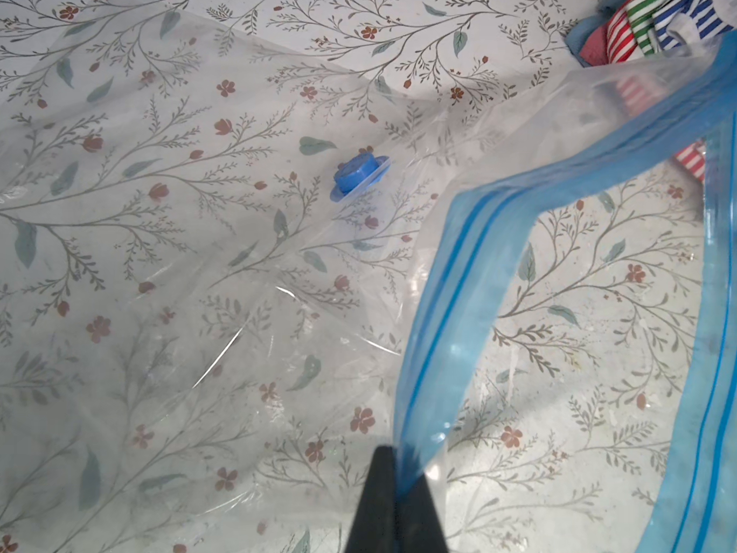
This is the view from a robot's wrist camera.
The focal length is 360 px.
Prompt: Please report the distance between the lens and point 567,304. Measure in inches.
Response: 10.9 inches

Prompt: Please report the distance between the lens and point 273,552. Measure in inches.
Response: 9.4 inches

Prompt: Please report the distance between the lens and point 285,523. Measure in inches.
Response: 9.5 inches

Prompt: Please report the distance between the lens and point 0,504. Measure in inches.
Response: 9.7 inches

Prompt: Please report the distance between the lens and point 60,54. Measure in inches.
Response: 13.5 inches

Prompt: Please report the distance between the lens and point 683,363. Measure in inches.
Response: 10.4 inches

